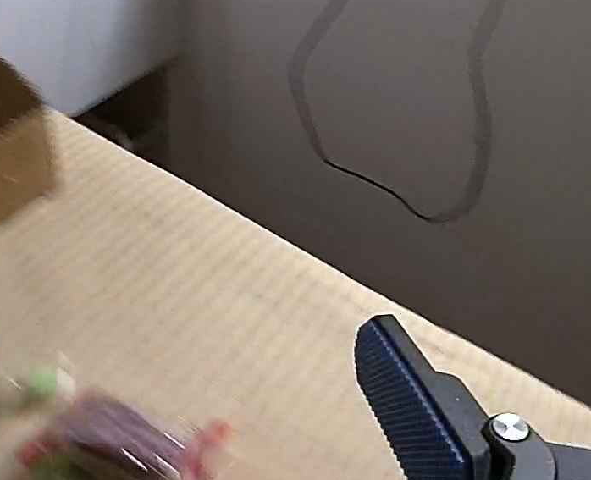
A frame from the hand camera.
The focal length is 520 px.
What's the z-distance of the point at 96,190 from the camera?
303 millimeters

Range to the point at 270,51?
572 millimeters

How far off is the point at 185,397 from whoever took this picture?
229 millimeters

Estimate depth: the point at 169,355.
242 millimeters

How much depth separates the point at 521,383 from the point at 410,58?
236 millimeters

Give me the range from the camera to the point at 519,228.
565 millimeters

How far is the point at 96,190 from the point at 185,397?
146 millimeters

